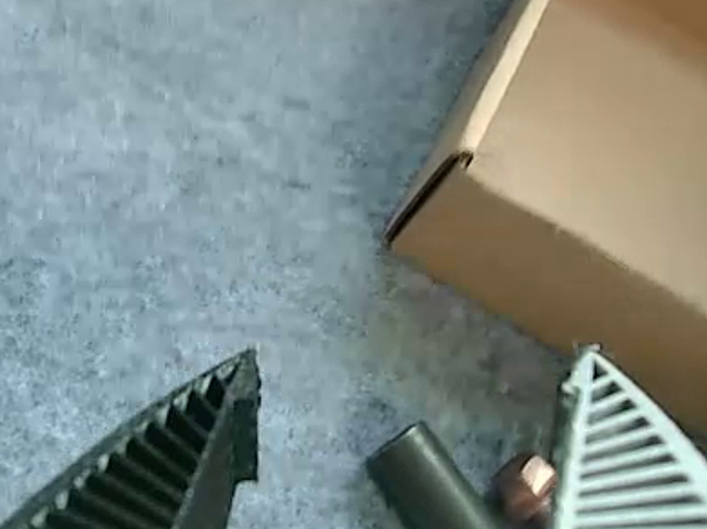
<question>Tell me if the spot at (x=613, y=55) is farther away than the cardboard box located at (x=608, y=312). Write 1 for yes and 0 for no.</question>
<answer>1</answer>
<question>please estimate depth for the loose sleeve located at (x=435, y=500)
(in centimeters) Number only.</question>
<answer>19.2</answer>
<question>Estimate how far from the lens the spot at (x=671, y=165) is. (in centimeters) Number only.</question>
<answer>27.8</answer>
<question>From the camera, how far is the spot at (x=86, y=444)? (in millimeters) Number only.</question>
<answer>185</answer>
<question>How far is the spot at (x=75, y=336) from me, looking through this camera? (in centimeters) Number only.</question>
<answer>19.4</answer>
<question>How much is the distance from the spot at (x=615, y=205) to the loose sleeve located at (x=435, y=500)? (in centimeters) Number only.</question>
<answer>11.9</answer>
